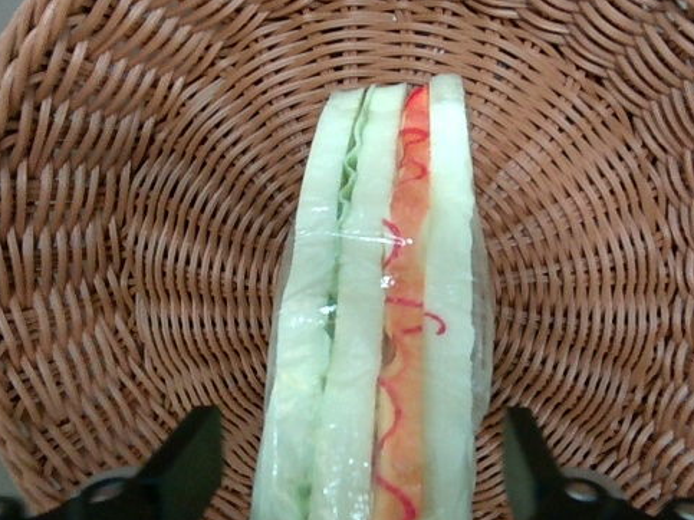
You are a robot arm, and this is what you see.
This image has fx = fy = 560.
The sandwich at (x=375, y=352) within 0.064 meters of the fingers' ends? yes
